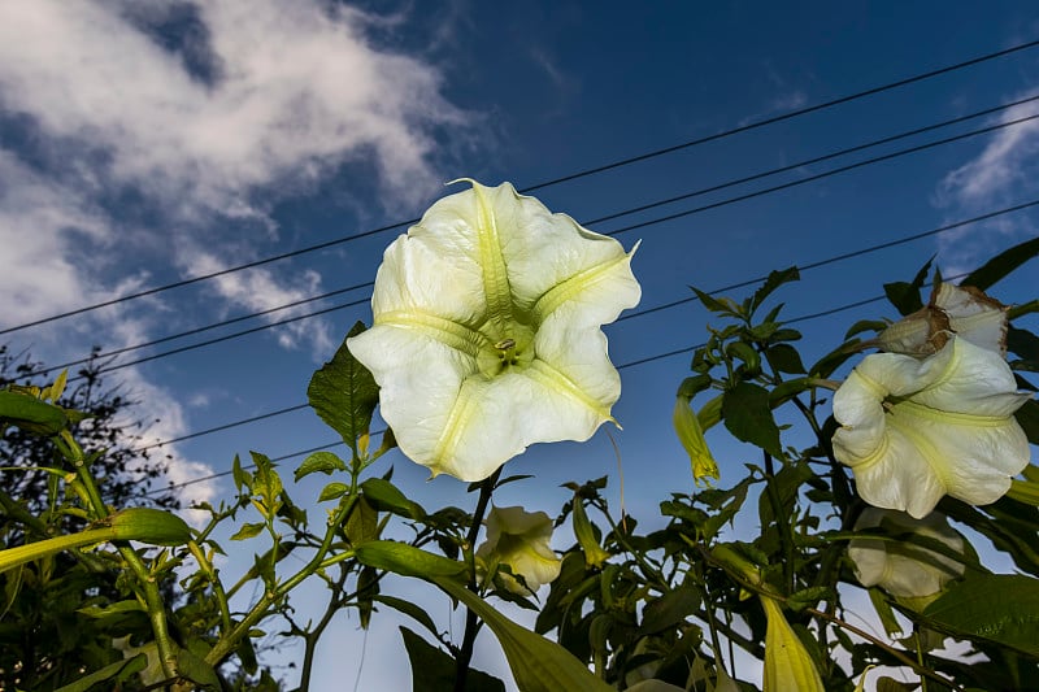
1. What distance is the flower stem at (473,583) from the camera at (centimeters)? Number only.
59.0
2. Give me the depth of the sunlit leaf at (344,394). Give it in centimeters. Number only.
58.4
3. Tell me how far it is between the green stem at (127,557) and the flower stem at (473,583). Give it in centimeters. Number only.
18.9
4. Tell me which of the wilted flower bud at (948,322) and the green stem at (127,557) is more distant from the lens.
wilted flower bud
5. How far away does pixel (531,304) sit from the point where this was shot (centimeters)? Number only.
62.8
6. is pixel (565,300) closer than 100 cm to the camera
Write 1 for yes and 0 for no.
1
